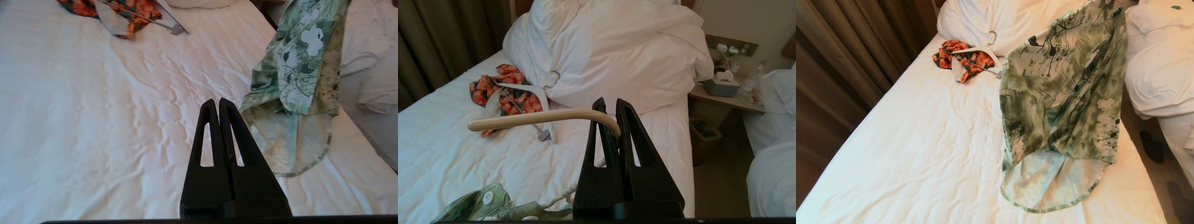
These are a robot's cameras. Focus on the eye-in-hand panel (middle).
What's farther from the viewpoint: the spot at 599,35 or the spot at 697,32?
the spot at 697,32
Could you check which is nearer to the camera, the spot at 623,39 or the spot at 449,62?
the spot at 623,39
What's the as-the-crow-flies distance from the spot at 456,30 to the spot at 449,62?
roughly 25.7 centimetres
